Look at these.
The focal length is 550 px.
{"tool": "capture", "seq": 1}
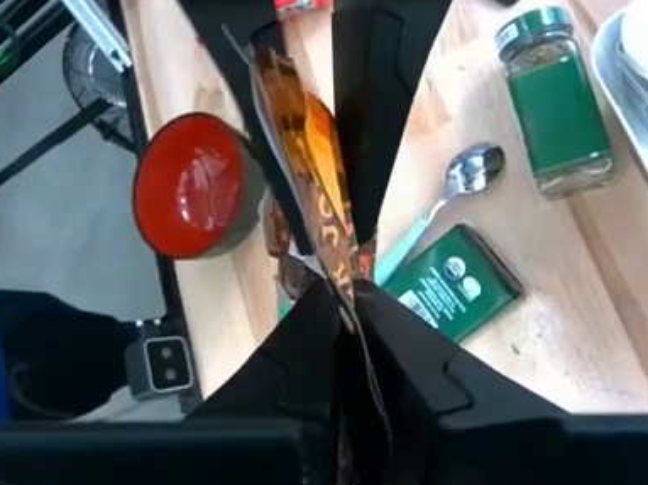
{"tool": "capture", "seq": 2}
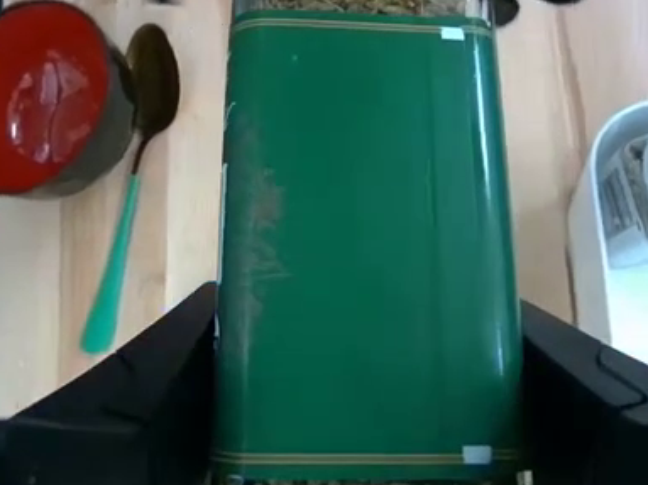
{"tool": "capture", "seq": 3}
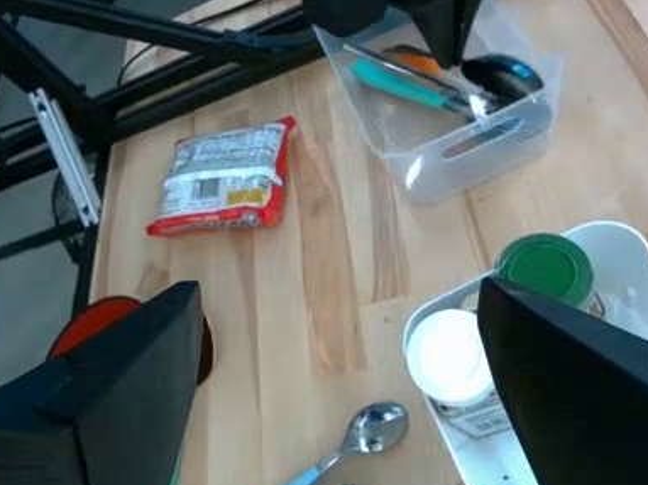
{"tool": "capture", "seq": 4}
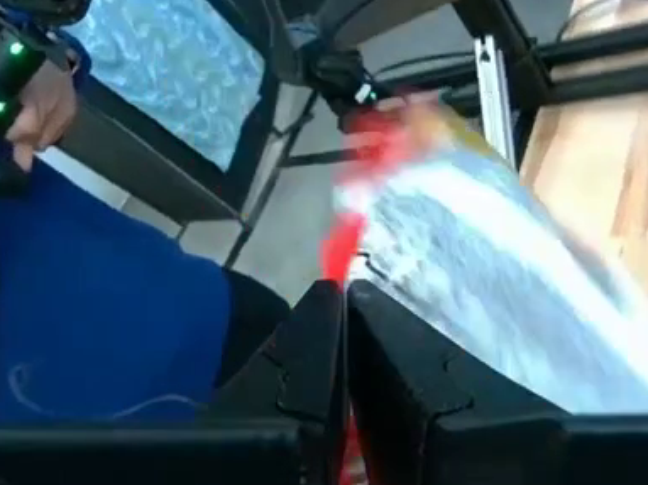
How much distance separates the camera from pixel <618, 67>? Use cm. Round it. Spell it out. fifty-two centimetres
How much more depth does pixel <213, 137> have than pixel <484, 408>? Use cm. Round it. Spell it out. two hundred thirty-three centimetres
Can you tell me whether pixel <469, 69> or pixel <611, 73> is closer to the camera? pixel <611, 73>
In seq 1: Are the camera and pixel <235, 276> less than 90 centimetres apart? yes
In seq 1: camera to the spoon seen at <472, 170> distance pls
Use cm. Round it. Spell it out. thirty-seven centimetres
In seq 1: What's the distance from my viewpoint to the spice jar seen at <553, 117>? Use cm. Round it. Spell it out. thirty-one centimetres
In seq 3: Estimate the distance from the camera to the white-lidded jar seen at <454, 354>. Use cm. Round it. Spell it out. twenty-seven centimetres
